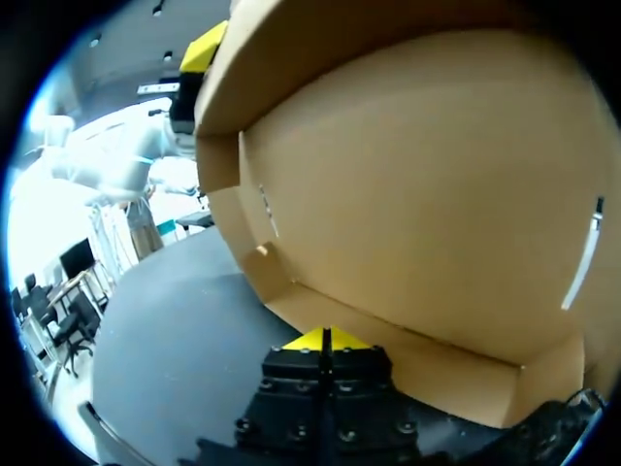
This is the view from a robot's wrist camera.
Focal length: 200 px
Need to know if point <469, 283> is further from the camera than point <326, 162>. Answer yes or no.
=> No.
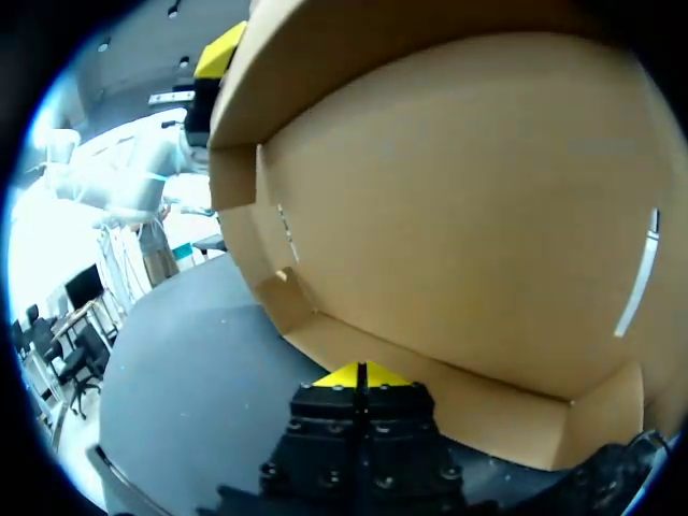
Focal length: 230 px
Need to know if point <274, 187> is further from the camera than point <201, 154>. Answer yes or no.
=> No.
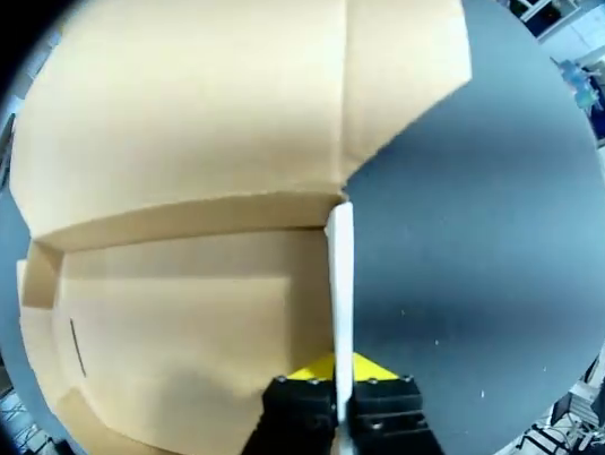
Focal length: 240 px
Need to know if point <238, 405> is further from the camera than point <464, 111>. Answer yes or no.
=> No.
